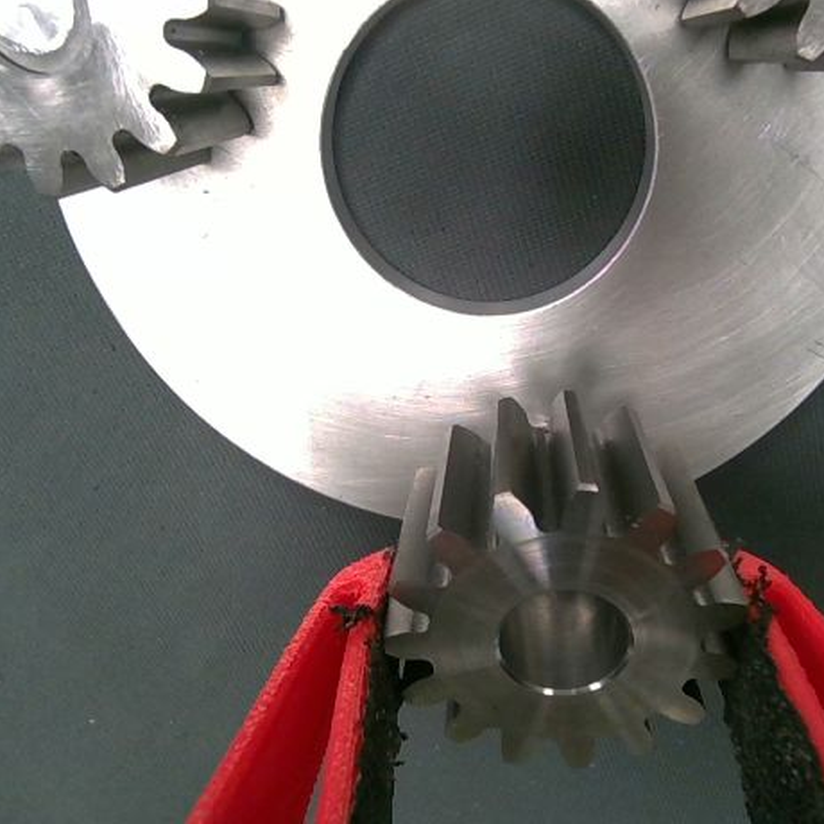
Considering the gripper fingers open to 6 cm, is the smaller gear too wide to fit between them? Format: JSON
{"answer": false}
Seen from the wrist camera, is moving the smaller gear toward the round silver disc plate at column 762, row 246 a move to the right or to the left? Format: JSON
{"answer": "right"}
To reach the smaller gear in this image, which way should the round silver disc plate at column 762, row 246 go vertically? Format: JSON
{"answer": "down"}
